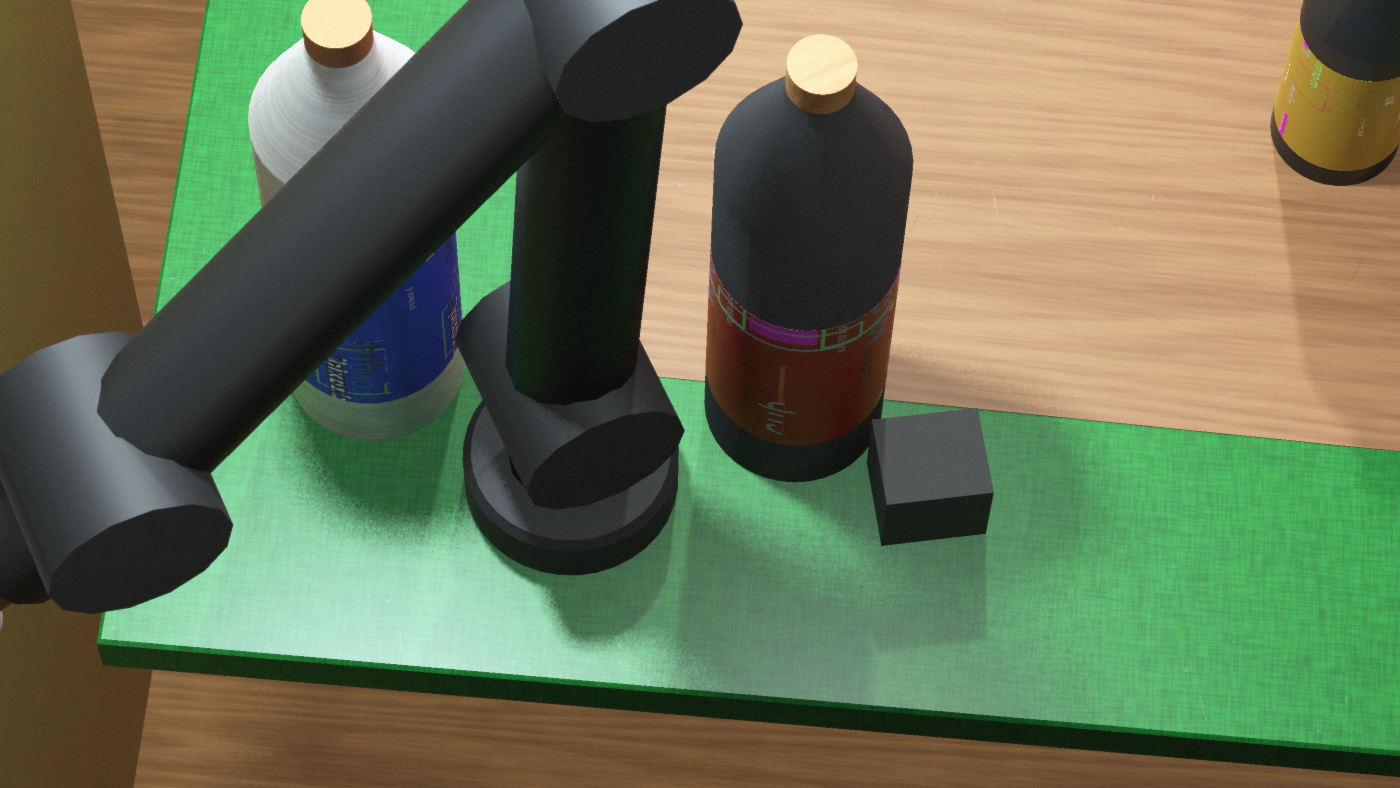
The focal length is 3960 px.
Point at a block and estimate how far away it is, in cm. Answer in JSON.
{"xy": [929, 476], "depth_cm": 188.7}
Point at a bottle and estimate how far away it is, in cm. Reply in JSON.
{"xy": [804, 266], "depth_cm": 174.5}
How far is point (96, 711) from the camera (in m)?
2.67
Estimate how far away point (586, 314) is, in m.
1.73
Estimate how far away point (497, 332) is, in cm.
182.0
